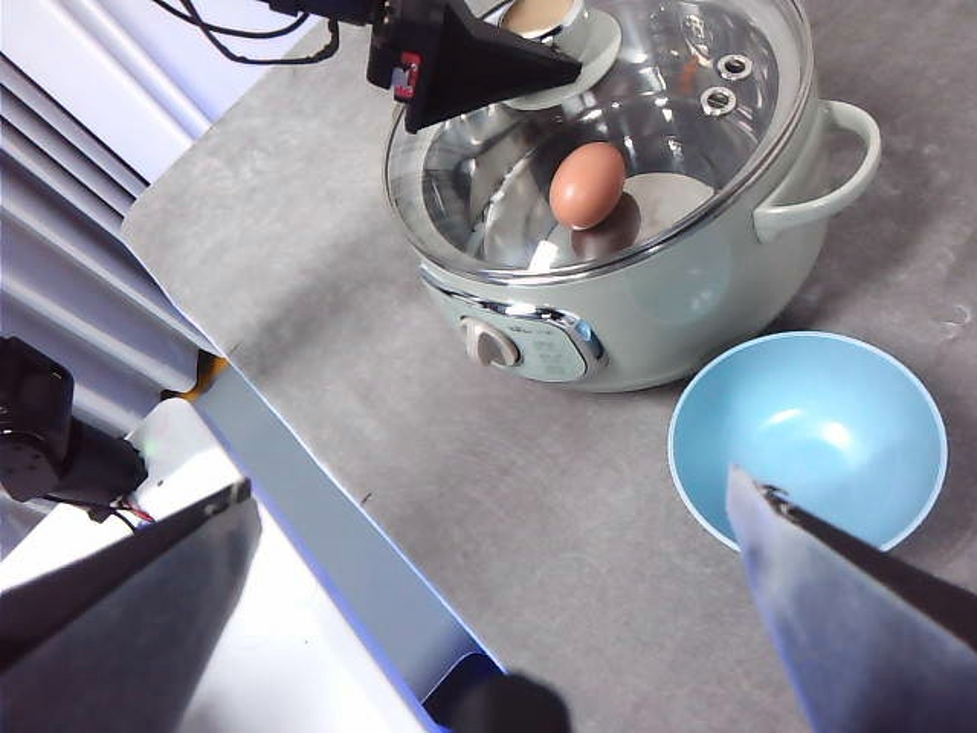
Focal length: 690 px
To get my fingers lined up with the brown egg, which way and how far do I move sideways? Answer in a sentence.
Measured sideways from the fingers, the position of the brown egg is 5.3 centimetres to the right.
How far does the hand need to go straight ahead to be even with the plate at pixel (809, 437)? Answer in a sentence.
Along the tool axis, the plate sits beyond the tool tip by 21.5 centimetres.
What's the remaining forward stroke to the brown egg? Answer in a sentence.
The approach-axis offset between the TCP and the brown egg is 31.5 centimetres.
The steamer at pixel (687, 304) sideways from the fingers: how far? Answer in a sentence.
With respect to the gripper tips, the lateral displacement of the steamer is 9.4 centimetres to the right.
Tell me the distance from the viewpoint to the steamer. Answer in a sentence.
The scene depth at the steamer is 34.5 centimetres.
Determine whether the plate is positioned to the right of the gripper in the frame.
yes
